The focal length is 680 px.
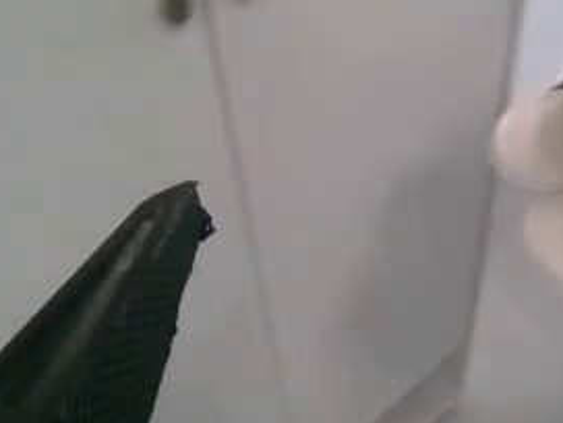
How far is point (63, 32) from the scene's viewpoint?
11.52 inches

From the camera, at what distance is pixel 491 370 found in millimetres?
868

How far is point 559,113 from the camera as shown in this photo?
1.172 ft

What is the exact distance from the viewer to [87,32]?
0.298 m

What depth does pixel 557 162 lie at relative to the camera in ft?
1.147
